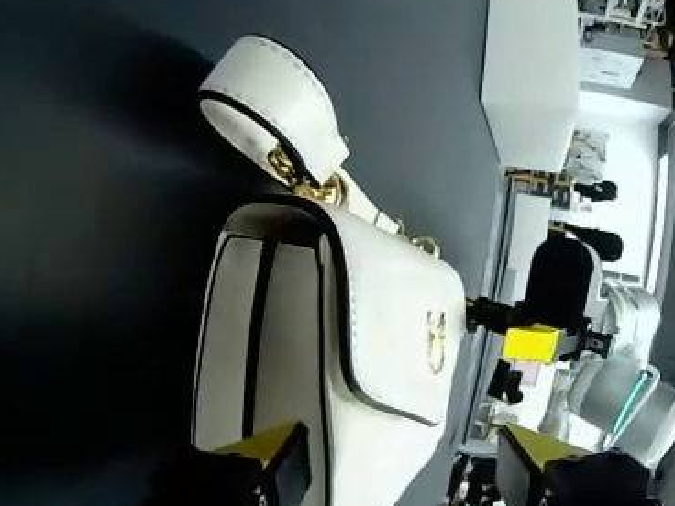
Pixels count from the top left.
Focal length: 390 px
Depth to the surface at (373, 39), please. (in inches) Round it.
8in

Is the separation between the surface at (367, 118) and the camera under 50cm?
yes

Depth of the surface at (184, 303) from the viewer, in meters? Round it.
0.12m

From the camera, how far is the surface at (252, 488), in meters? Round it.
0.07m

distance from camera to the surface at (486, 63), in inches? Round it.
20in

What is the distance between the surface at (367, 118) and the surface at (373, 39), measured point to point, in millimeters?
50mm

